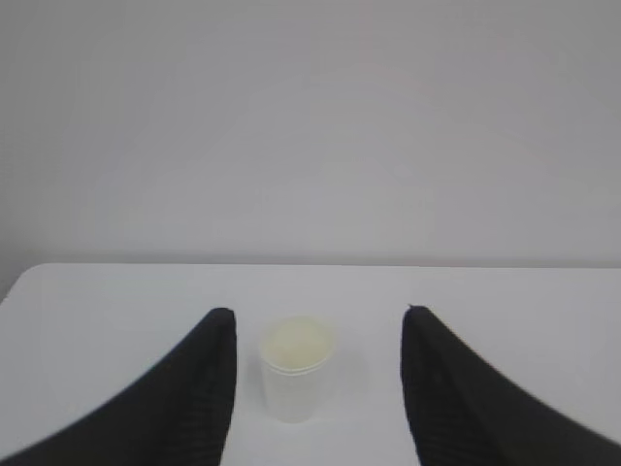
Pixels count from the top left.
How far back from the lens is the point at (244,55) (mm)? 541 mm
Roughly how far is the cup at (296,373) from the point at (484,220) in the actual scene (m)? 0.411 m
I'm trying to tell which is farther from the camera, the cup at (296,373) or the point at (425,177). The point at (425,177)
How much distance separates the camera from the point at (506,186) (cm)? 67.0 cm
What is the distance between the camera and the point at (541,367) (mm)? 563 mm
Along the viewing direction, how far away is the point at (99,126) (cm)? 58.3 cm
